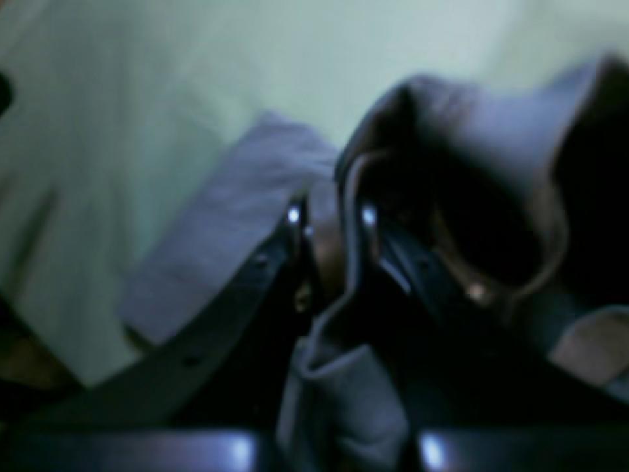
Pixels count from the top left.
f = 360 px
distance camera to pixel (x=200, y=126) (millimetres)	291
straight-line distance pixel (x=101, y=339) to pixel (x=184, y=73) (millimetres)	220
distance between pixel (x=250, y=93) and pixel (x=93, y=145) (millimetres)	143
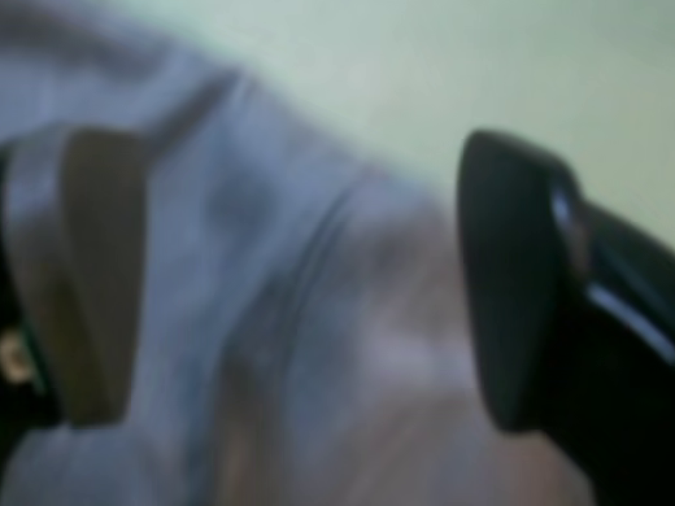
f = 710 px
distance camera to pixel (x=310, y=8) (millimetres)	185
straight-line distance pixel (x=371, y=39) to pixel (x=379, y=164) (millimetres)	33
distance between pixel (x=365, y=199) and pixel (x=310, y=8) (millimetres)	53
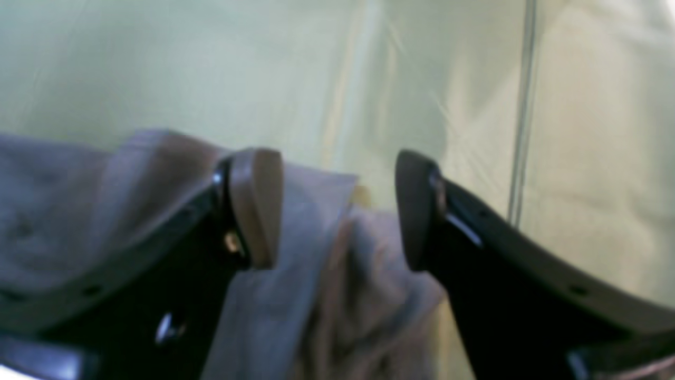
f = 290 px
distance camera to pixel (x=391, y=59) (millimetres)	229
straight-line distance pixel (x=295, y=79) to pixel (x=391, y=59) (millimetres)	78
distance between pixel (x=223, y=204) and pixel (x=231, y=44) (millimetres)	200
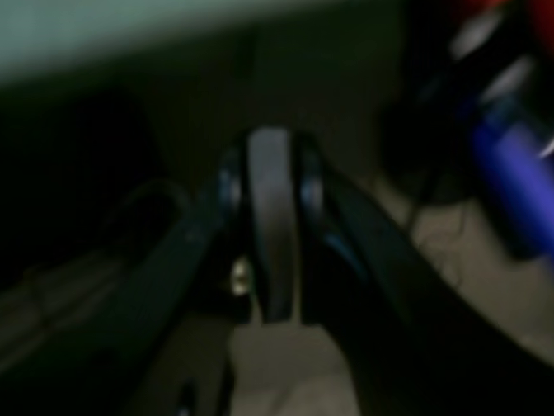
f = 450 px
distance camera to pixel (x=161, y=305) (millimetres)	66
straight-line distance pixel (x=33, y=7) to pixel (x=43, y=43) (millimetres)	10
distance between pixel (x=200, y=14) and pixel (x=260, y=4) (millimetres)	17
